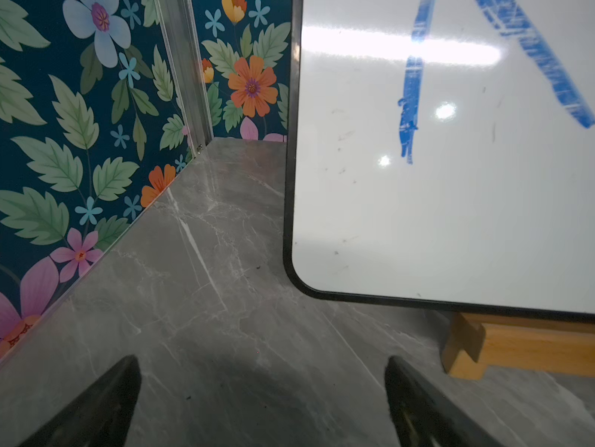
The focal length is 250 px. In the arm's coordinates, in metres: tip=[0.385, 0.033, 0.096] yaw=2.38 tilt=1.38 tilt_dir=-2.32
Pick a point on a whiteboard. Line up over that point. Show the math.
Whiteboard: pixel (503, 222)
Going straight down, the gripper lands at: (272, 439)
Offset right in the picture ≈ 0.121 m
Offset up in the picture ≈ 0.057 m
Picture right, in the arm's axes = (cos(yaw), sin(yaw)) = (cos(2.38), sin(2.38)) = (-0.724, 0.690)
Picture up, in the arm's axes = (-sin(yaw), cos(yaw)) = (-0.690, -0.724)
Move = offset right × picture right + offset up × picture up = 0.121 × (-0.724, 0.690) + 0.057 × (-0.690, -0.724) = (-0.127, 0.042) m
Target = tip + move = (0.385, 0.033) + (-0.127, 0.042) = (0.258, 0.075) m
Distance to move = √((-0.127)² + 0.042²) = 0.134 m
Already lined up (within 0.02 m)? 0.134 ≥ 0.02, so no
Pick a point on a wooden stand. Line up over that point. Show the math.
Wooden stand: pixel (563, 347)
Going straight down, the gripper lands at: (272, 439)
Offset right in the picture ≈ 0.138 m
Offset up in the picture ≈ 0.017 m
Picture right, in the arm's axes = (cos(yaw), sin(yaw)) = (cos(2.38), sin(2.38)) = (-0.724, 0.690)
Picture up, in the arm's axes = (-sin(yaw), cos(yaw)) = (-0.690, -0.724)
Move = offset right × picture right + offset up × picture up = 0.138 × (-0.724, 0.690) + 0.017 × (-0.690, -0.724) = (-0.112, 0.083) m
Target = tip + move = (0.385, 0.033) + (-0.112, 0.083) = (0.273, 0.116) m
Distance to move = √((-0.112)² + 0.083²) = 0.139 m
Already lined up (within 0.02 m)? 0.139 ≥ 0.02, so no
